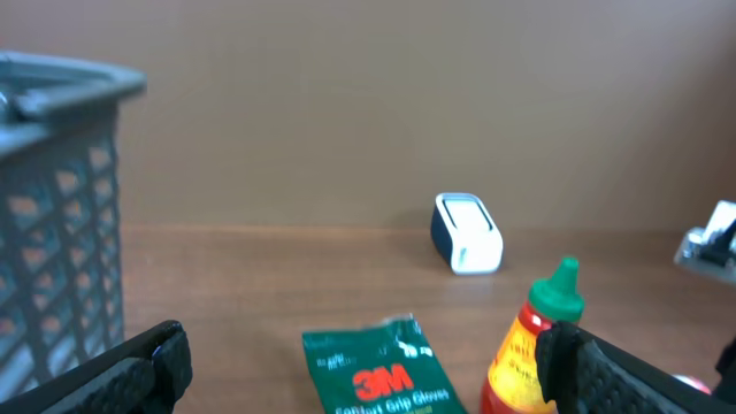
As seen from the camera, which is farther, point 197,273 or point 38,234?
point 197,273

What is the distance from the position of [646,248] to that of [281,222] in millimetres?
724

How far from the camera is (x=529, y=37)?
0.609 metres

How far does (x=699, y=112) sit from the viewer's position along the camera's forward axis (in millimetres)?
735

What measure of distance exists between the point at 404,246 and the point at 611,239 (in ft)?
1.499

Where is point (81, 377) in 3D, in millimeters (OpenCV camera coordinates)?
(-50, 29, 64)

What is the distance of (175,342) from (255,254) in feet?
1.661

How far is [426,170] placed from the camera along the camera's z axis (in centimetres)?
68.0

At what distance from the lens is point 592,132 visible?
71.0 cm

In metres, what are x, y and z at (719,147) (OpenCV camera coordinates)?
(0.743, -0.127, 0.783)

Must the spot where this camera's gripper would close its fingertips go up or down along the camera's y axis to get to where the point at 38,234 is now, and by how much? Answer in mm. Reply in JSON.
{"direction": "up", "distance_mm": 21}

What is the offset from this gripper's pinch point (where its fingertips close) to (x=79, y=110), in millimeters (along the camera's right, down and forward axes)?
(-148, -83, 95)

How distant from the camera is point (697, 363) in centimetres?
45.9

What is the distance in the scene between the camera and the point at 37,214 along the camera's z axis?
6.92 inches

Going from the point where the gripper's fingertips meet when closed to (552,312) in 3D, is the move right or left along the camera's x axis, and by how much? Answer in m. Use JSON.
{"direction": "right", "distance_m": 0.144}

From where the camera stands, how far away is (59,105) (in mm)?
168

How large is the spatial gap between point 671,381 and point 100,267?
0.978 feet

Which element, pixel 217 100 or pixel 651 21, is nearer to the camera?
pixel 217 100

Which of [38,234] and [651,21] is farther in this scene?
[651,21]

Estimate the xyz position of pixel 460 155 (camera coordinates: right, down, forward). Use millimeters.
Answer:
(167, -94, 680)

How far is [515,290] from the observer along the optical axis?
56.2 centimetres

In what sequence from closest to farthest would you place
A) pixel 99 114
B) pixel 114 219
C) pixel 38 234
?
pixel 38 234 < pixel 99 114 < pixel 114 219

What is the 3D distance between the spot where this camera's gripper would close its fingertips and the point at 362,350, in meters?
0.322

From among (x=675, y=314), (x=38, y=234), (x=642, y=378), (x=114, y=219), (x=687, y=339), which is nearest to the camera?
(x=642, y=378)

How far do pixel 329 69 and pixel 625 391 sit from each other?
57.3 centimetres

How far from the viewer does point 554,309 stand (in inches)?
11.32

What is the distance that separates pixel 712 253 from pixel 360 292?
1.224 feet
